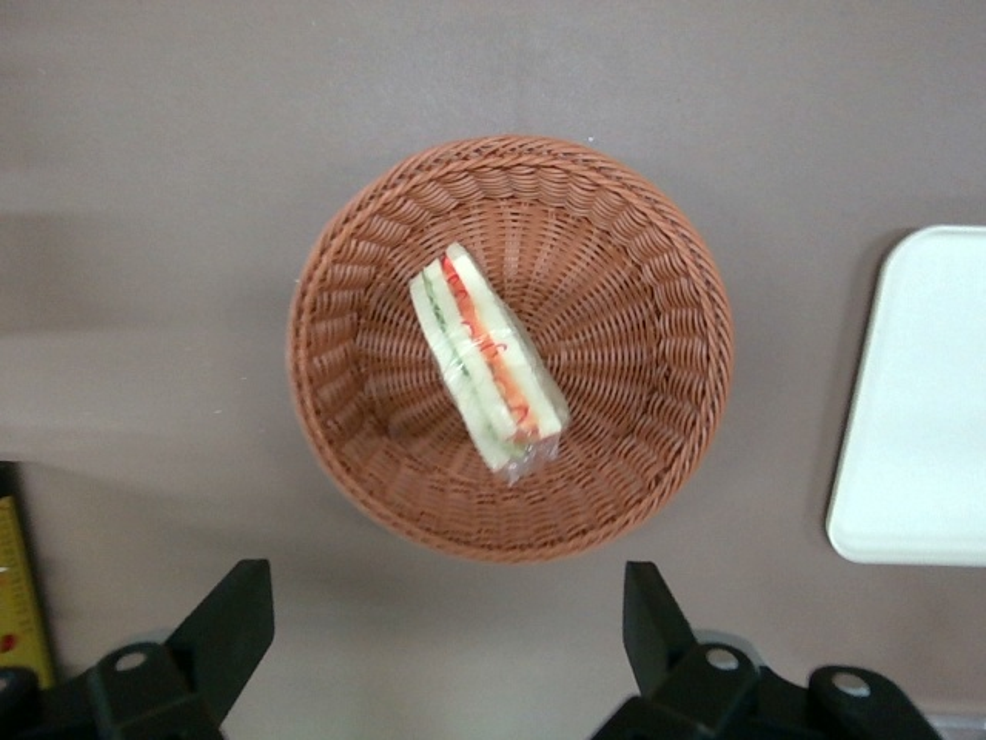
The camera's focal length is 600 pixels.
**Question:** With depth held fixed, what translation aligns the gripper with the basket located at (647, 262)? [m]
**Answer:** 0.115 m right; 0.089 m up.

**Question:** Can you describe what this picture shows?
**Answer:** A wrapped sandwich lies in a round brown wicker basket on a grey surface, with part of a white tray-like object on the right, a yellow and black object at the left edge, and two black gripper fingers at the bottom.

**Question:** Along the gripper's pointing direction, how far is the fingertip plane from the basket located at (647, 262)? [m]
**Answer:** About 0.257 m.

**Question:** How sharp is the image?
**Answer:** Slightly soft and grainy

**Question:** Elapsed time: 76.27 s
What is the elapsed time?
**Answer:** 76.27 s

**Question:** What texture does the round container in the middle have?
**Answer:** It has a woven, wicker-like texture.

